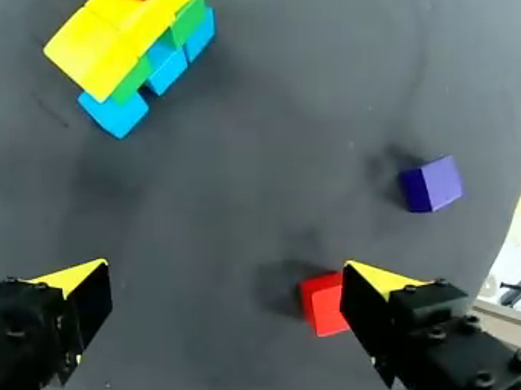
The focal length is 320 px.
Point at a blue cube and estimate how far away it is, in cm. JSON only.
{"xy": [115, 118], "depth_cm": 19.0}
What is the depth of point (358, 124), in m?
0.212
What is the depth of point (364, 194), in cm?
20.2
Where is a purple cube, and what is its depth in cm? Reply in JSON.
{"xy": [430, 186], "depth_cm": 17.2}
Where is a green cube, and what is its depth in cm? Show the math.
Location: (128, 92)
Edge pixels: (115, 101), (150, 61)
Apparent span = √((150 - 115)² + (101 - 61)²) = 53 px
Real span ≈ 3.0 cm
Depth = focal length × real span / apparent span = 320 × 3.0 / 53 = 18.1 cm
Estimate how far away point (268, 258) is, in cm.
19.6
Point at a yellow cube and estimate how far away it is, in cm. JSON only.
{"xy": [89, 49], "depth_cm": 13.1}
